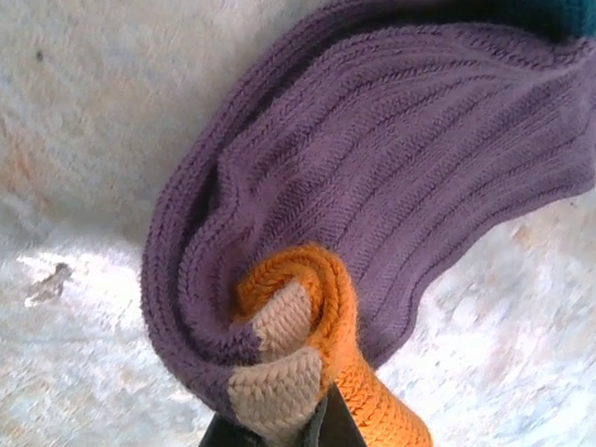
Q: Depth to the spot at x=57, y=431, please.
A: 0.114m
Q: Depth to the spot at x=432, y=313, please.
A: 0.168m
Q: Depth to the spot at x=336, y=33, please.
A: 0.094m
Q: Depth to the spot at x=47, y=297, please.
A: 0.096m
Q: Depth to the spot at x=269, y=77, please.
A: 0.092m
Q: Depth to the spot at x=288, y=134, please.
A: 0.094m
